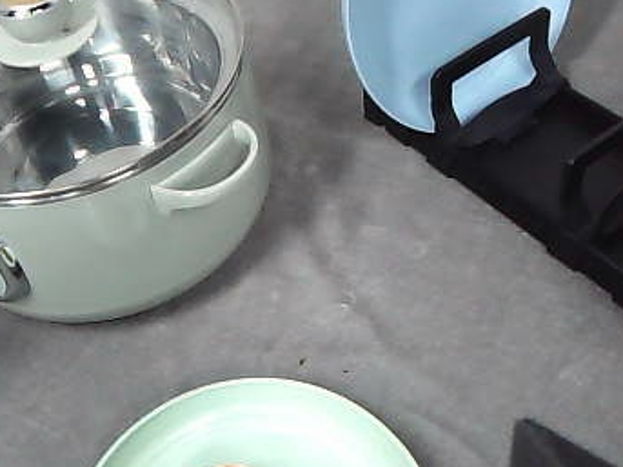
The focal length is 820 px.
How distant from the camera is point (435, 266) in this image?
56.1cm

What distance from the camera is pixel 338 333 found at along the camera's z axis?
1.746 feet

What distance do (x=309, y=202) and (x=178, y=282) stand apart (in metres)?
0.13

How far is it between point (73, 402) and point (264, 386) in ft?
0.42

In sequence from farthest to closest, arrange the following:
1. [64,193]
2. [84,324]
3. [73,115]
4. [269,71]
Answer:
[269,71], [73,115], [84,324], [64,193]

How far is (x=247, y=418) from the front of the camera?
48.3cm

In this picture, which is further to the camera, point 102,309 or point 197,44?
point 197,44

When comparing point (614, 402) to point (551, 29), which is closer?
point (614, 402)

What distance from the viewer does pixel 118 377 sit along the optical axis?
52.2 cm

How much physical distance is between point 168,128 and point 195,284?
0.13 m

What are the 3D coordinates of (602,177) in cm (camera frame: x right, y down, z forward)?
(19.4, -3.8, 57.9)

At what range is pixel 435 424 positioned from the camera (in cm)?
48.6

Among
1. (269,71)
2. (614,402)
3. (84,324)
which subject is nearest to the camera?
(614,402)

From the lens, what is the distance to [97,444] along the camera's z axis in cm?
49.2

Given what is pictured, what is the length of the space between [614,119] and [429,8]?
151 mm

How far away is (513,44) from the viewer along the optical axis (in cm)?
60.1

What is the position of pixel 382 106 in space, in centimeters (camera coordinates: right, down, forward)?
(4.8, -8.8, 57.9)

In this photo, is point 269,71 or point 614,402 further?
point 269,71

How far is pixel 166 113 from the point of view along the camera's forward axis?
60.7 centimetres

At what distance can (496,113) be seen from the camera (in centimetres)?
62.0

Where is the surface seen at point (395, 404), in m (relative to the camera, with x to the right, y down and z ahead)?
(0.050, 0.102, 0.497)

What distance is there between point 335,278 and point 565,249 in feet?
0.48

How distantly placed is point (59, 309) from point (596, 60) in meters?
0.46
